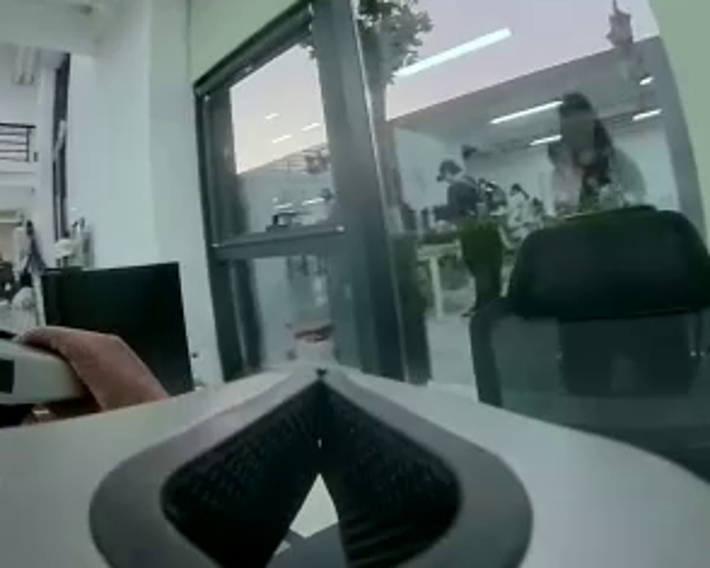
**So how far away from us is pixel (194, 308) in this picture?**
1.6 meters.

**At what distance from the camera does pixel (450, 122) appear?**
0.9 meters.

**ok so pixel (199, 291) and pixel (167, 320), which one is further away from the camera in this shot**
Pixel (199, 291).

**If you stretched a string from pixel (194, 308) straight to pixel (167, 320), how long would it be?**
0.6 meters.

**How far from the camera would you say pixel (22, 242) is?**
4.6 meters.

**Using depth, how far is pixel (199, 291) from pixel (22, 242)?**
5.5 meters.

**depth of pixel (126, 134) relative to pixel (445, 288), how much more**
0.6 meters.

